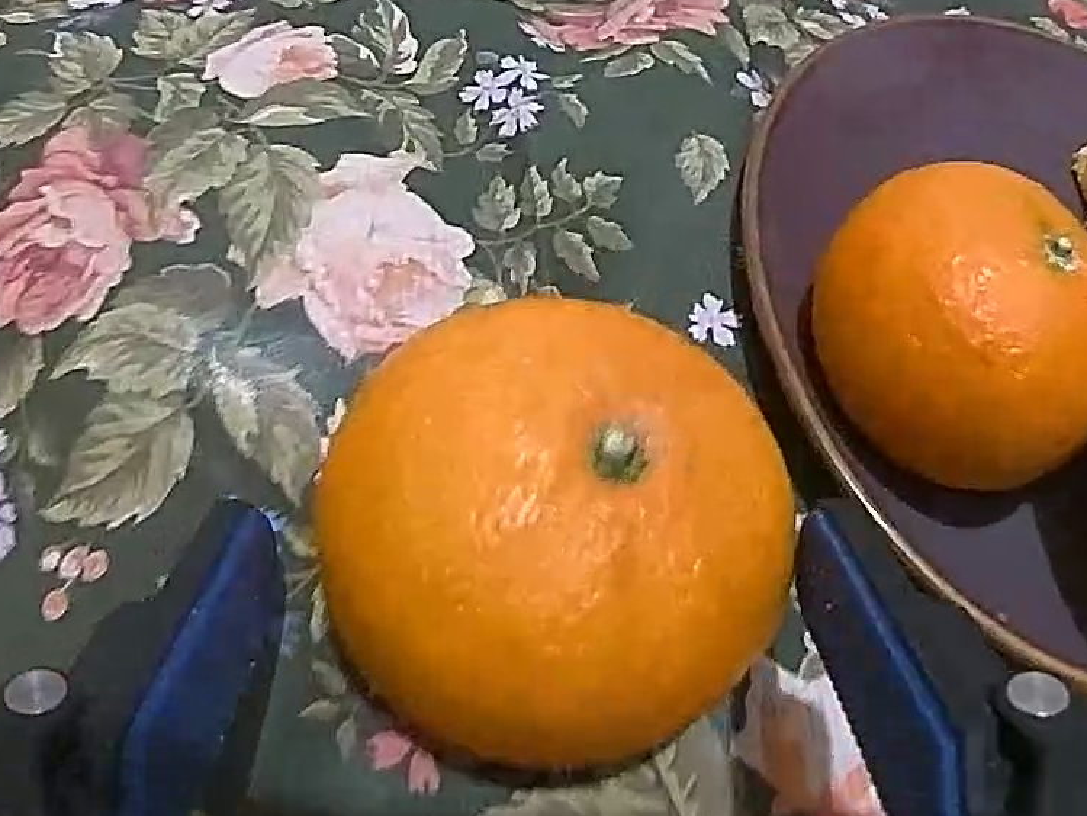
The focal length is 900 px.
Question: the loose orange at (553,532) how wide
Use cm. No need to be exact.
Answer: 6 cm

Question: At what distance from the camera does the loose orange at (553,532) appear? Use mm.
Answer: 95 mm

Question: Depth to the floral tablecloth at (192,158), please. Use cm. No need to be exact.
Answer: 18 cm

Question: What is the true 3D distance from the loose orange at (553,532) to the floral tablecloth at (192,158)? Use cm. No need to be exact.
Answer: 12 cm

